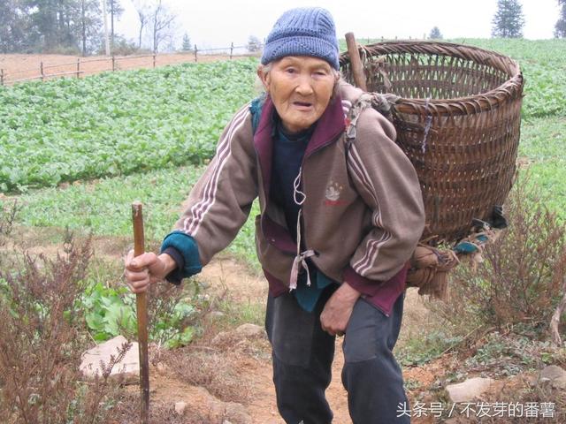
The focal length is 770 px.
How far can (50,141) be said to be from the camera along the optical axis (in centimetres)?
1435

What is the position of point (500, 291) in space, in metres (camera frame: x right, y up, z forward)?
(1.22, -0.45, 4.34)

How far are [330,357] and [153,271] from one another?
884 mm

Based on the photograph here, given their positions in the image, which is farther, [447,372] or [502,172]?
[447,372]

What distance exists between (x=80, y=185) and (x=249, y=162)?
9.45 m

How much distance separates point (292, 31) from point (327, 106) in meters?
0.28

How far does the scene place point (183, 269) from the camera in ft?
8.70

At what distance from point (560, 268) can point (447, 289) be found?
4.70 ft

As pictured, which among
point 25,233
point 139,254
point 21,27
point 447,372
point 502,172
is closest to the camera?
point 139,254

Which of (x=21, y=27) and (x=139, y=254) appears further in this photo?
(x=21, y=27)

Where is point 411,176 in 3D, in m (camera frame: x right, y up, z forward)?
(0.44, 0.12, 2.67)

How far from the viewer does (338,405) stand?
170 inches

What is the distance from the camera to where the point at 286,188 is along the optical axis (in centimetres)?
280

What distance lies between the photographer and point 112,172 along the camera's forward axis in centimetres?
1245

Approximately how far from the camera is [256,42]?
133ft

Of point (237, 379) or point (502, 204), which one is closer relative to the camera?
point (502, 204)

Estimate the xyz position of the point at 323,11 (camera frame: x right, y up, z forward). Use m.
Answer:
(0.14, 0.71, 2.72)

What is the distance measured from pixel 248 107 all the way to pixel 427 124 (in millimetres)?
656

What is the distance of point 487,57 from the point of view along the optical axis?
3.63 metres

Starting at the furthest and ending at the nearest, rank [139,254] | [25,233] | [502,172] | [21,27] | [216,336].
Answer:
1. [21,27]
2. [25,233]
3. [216,336]
4. [502,172]
5. [139,254]

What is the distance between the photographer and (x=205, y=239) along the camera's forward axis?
270cm

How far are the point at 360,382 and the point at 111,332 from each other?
2362 mm

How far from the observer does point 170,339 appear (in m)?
4.66
